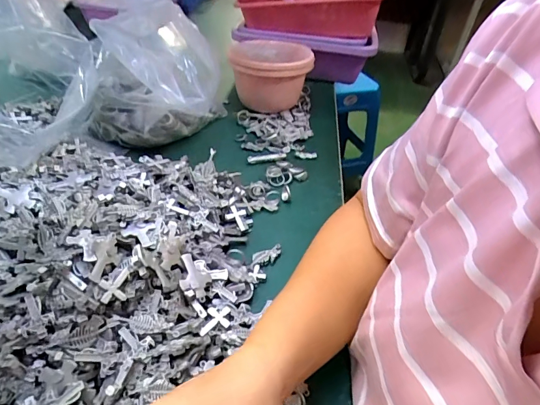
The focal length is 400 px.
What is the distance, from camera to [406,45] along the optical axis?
8.473ft

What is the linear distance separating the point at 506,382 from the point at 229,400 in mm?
135

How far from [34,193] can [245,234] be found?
22.4cm

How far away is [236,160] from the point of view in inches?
22.66

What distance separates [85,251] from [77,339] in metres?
0.072

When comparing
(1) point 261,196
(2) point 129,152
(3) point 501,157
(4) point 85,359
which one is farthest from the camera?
(2) point 129,152

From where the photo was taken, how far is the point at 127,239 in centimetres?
37.4

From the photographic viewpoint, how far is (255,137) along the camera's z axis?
2.072ft

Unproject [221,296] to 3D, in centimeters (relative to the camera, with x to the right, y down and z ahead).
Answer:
(-4.6, 8.9, 37.6)

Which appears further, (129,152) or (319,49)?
(319,49)

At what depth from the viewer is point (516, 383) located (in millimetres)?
167

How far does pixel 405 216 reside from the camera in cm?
28.1

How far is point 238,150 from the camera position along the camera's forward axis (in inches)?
23.92

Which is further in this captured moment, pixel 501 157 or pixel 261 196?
pixel 261 196

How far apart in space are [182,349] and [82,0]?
0.839 meters

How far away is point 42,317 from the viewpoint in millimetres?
305

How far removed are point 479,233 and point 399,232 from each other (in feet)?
0.324

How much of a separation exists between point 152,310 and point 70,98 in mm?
345

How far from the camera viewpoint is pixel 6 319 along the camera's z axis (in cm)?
30.9

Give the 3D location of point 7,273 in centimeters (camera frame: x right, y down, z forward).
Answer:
(-22.5, 6.0, 33.9)

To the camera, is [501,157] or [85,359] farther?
[85,359]

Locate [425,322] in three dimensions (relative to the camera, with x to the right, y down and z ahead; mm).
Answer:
(82, 64, 210)

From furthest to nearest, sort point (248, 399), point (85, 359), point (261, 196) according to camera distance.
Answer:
point (261, 196), point (85, 359), point (248, 399)
